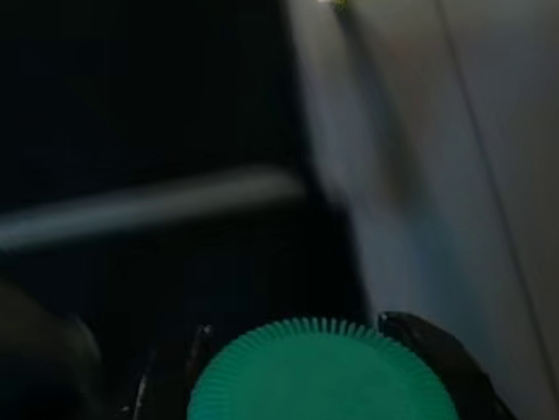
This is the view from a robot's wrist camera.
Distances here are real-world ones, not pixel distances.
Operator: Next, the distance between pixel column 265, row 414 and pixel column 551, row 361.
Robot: Looks like 84.0 cm.
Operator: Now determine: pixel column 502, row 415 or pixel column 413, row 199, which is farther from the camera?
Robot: Pixel column 413, row 199 is farther.
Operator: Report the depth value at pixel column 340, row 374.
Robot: About 7.5 cm.
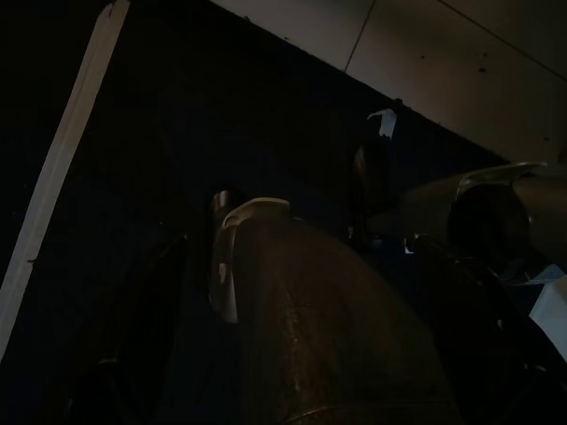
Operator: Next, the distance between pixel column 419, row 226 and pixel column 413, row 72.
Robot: Looks like 31.7 cm.
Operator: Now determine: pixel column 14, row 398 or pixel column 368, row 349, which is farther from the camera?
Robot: Pixel column 14, row 398 is farther.
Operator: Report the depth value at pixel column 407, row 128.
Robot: About 66.7 cm.
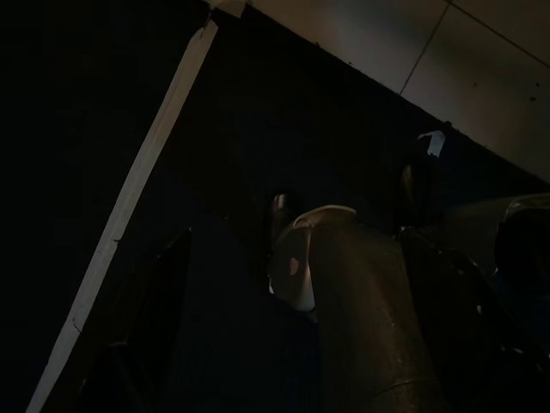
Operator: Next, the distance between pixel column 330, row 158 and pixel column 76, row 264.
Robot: Looks like 50.5 cm.
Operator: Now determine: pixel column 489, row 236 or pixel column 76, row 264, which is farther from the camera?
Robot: Pixel column 76, row 264 is farther.
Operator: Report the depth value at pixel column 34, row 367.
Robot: About 65.9 cm.
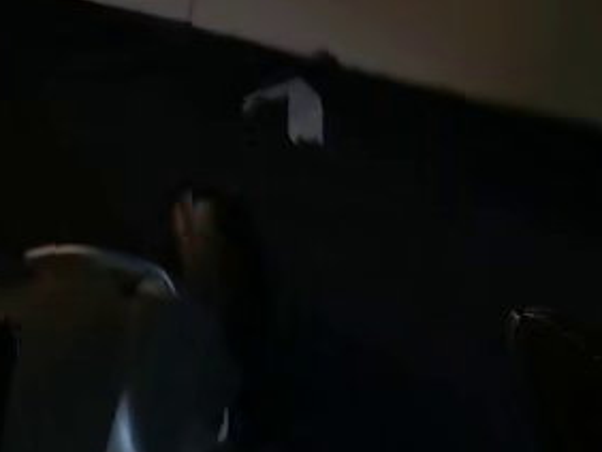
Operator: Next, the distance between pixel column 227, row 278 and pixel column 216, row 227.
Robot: Looks like 3.9 cm.
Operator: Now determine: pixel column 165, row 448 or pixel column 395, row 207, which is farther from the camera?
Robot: Pixel column 395, row 207 is farther.
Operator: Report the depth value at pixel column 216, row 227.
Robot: About 64.1 cm.
